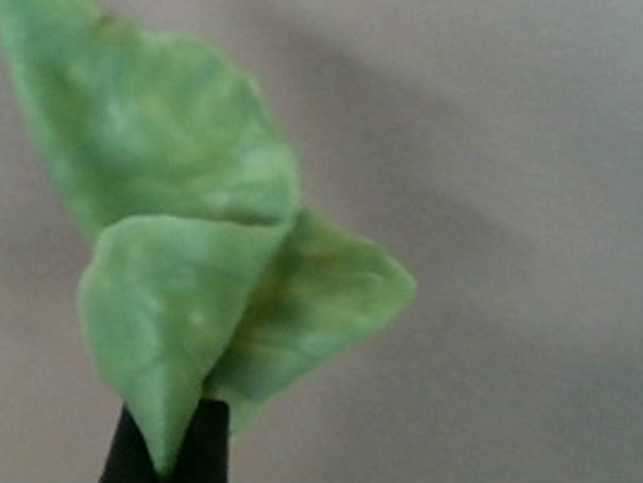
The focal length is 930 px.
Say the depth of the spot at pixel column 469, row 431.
About 28.6cm
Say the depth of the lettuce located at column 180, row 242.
About 14.8cm
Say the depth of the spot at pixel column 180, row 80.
About 16.7cm
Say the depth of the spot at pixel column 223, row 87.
About 16.8cm
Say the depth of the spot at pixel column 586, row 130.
About 24.8cm
